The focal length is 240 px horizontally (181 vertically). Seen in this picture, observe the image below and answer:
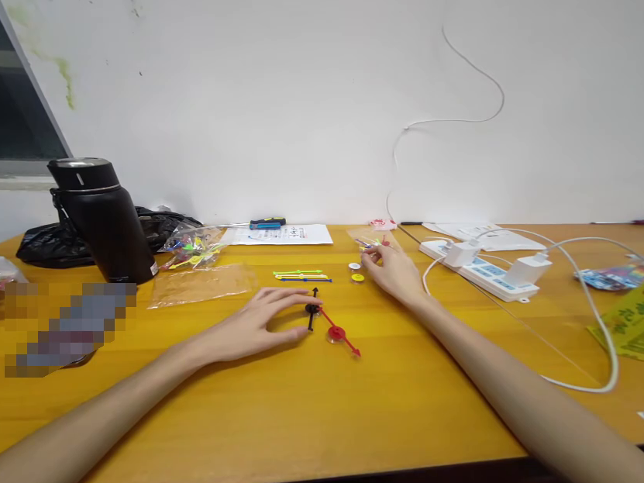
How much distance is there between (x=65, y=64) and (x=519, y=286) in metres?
1.01

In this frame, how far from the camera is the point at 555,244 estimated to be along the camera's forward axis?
0.44 metres

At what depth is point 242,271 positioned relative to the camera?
1.547ft

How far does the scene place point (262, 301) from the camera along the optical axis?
1.159ft

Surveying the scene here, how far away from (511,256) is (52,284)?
0.94m

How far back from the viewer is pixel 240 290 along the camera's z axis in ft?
1.37

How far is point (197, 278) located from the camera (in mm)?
439

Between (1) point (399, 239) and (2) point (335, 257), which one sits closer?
(2) point (335, 257)

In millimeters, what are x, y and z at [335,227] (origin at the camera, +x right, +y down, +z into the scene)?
(34, -53, 697)

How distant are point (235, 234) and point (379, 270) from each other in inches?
15.01

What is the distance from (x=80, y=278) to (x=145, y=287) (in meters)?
0.15

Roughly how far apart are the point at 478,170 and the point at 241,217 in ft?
2.19

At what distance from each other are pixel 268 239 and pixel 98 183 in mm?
367

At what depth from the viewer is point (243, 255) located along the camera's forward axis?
53.3 centimetres

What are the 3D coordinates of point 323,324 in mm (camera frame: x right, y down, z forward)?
(0, 159, 374)

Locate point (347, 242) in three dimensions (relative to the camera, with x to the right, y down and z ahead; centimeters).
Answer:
(6.0, 0.0, 62.5)

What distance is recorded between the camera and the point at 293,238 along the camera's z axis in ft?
2.04

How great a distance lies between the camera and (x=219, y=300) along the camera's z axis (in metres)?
0.39

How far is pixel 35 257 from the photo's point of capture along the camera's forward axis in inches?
16.42

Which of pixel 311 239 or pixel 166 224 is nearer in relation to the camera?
pixel 166 224
